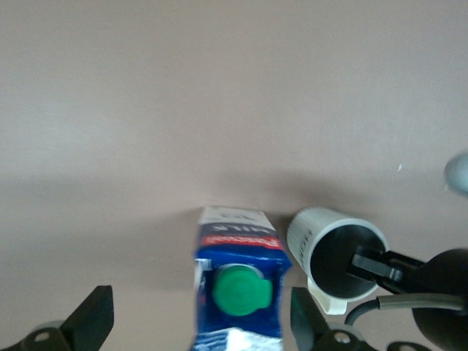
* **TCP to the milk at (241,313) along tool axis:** 1.0 inches
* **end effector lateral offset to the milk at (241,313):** right: 0.9 inches
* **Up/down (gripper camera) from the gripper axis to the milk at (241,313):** down
